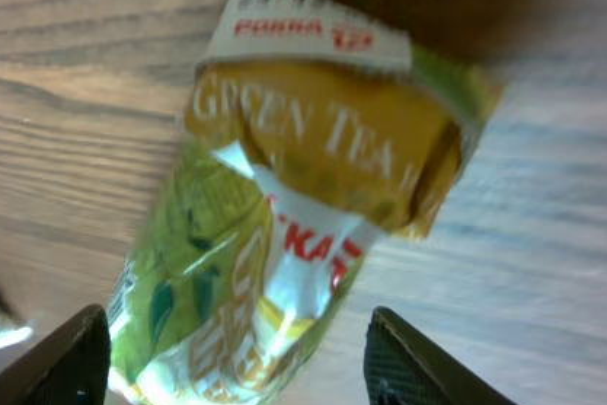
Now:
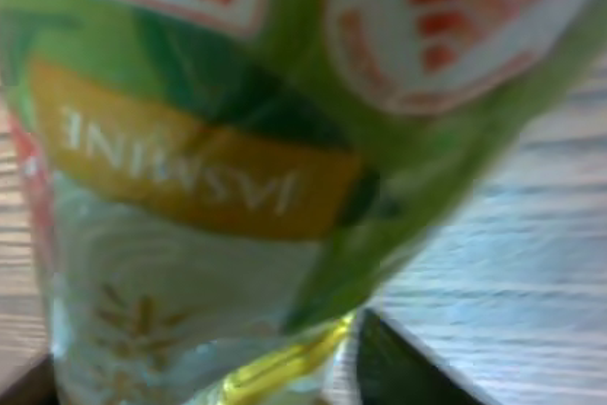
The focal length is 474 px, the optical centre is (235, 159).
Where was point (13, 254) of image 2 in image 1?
hidden
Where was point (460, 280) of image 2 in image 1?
out of view
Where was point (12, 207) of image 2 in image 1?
hidden
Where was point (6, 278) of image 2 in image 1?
hidden
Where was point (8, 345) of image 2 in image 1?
hidden
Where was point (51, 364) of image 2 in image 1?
on the gripper
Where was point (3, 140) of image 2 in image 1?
hidden
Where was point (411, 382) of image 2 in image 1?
on the gripper
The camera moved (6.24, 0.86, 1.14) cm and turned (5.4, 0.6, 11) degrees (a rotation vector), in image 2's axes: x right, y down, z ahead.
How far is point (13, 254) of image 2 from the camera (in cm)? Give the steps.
In image 1: hidden, so can't triangulate
Estimated depth: about 13.6 cm
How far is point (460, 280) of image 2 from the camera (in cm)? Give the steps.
In image 1: out of view, so can't triangulate
Estimated depth: about 10.1 cm
